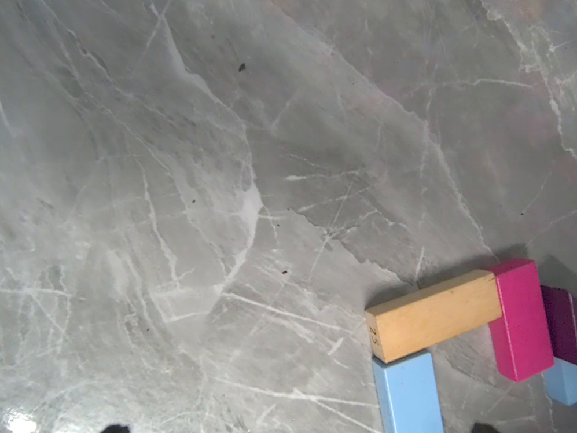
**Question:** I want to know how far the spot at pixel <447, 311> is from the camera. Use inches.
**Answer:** 8.1 in

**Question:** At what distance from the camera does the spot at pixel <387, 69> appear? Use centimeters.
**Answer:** 21.4 cm

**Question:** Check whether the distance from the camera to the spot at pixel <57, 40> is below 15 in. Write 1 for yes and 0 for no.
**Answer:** 1

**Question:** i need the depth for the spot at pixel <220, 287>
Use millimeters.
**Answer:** 194 mm

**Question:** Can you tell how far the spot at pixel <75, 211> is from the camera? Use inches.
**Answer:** 7.1 in

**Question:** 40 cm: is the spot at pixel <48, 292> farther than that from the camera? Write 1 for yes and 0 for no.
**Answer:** 0

